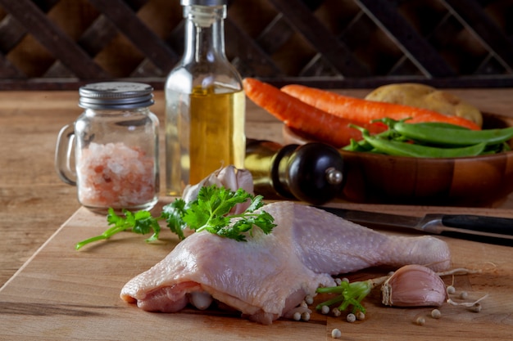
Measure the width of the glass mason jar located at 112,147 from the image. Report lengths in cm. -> 7.5 cm
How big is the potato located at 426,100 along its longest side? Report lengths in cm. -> 10.4 cm
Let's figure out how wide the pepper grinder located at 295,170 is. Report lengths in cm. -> 4.1 cm
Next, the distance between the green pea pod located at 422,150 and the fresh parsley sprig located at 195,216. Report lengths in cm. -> 24.0 cm
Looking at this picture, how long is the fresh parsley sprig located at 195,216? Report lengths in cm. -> 12.6 cm
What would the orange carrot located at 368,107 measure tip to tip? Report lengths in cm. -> 19.1 cm
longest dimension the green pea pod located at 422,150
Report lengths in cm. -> 9.2 cm
